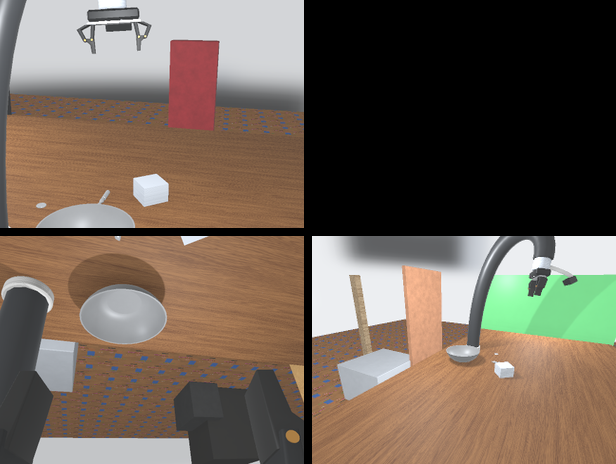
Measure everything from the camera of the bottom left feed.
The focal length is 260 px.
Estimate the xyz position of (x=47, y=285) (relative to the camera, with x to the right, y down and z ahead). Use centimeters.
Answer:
(-19.9, -12.3, 50.0)

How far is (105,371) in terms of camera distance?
8.105 feet

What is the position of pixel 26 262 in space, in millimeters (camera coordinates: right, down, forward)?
(-216, -152, 454)

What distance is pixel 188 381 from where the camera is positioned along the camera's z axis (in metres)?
2.756

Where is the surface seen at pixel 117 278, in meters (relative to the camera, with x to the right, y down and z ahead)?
(-0.065, -0.136, 0.491)

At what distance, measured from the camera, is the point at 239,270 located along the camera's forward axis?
487mm

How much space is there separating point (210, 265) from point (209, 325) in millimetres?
184

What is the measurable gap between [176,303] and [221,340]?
0.200 m

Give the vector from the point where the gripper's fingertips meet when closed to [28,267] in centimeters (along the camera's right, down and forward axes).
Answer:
(-21.6, -16.2, 34.0)

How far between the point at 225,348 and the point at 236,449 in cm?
220.8

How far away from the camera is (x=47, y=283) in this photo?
496 millimetres

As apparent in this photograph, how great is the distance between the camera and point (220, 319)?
61.0 centimetres

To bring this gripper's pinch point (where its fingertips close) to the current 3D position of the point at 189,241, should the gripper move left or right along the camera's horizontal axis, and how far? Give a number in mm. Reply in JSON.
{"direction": "right", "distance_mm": 58}

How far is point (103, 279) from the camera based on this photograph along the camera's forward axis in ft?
1.616

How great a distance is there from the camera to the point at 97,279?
49.2cm

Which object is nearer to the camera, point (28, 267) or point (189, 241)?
point (189, 241)

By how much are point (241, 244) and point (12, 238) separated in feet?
1.227

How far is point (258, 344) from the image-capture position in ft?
2.335

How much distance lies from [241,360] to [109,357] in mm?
1236

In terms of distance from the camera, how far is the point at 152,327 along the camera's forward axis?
568 millimetres

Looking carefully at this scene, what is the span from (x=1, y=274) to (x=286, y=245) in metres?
0.510
